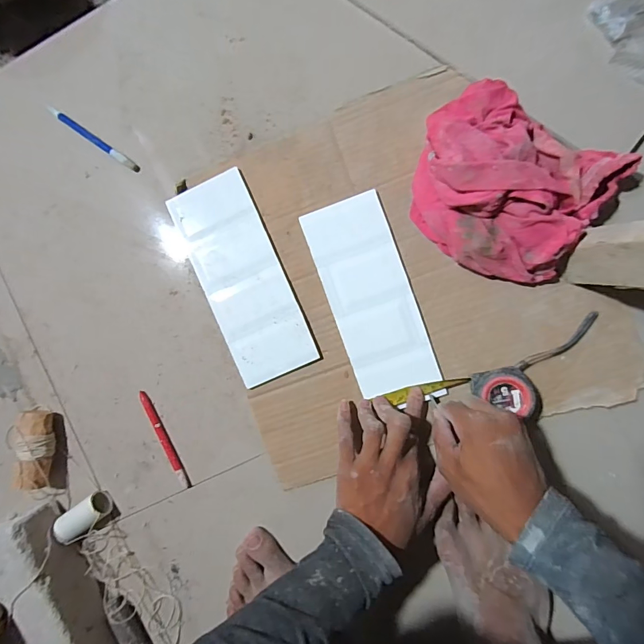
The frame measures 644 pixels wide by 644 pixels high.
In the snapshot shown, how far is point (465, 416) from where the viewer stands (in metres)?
0.373

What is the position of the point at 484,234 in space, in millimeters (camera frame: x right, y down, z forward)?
(164, -89, 414)

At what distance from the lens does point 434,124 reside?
403mm

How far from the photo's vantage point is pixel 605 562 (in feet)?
1.031

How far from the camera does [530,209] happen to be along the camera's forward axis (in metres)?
0.387

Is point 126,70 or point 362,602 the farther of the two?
point 126,70

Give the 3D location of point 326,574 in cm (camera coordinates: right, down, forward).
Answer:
(0.3, 22.9, 35.9)

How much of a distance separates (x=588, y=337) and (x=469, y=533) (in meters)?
0.256

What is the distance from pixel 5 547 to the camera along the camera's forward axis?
42.5cm

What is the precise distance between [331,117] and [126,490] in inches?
20.64

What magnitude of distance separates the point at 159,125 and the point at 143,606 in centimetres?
60.6

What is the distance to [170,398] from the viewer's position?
1.606ft

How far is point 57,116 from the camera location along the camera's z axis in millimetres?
489

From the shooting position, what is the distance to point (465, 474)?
36.6 cm

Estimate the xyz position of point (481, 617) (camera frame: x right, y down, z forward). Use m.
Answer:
(0.165, 0.307, 0.421)

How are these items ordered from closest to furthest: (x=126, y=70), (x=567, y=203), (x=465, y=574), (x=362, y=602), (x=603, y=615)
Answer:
(x=603, y=615) → (x=362, y=602) → (x=567, y=203) → (x=465, y=574) → (x=126, y=70)

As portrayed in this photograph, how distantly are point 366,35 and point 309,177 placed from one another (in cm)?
17.8

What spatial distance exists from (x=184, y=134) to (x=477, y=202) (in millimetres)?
351

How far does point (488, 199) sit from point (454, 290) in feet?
0.385

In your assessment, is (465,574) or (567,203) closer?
(567,203)

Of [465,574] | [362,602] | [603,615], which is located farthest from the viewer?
[465,574]

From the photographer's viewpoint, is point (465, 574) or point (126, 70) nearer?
point (465, 574)

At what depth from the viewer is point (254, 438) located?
48.9cm
